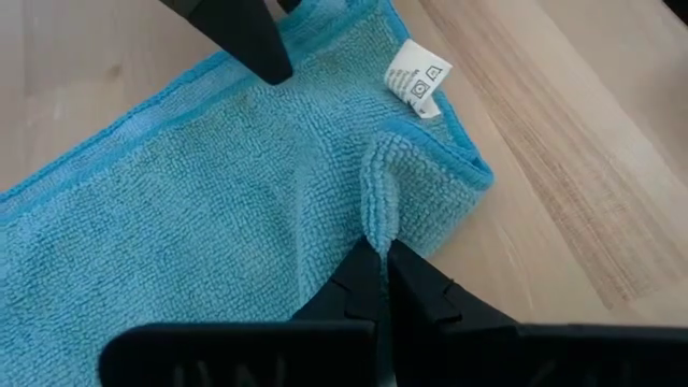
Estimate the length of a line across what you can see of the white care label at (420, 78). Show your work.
Actual size ≈ 2.0 cm
Endpoints: (406, 102), (435, 54)
Apparent size = √((435 − 406)² + (102 − 54)²) = 56 px
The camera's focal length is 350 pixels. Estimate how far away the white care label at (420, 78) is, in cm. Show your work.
Depth = focal length × actual size ÷ apparent size = 350 × 2.0 ÷ 56 = 12.5 cm
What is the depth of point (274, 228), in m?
0.13
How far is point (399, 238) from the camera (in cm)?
11.5
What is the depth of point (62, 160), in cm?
14.9
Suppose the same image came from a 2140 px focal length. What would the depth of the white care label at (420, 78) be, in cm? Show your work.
Depth = focal length × actual size ÷ apparent size = 2140 × 2.0 ÷ 56 = 76.4 cm
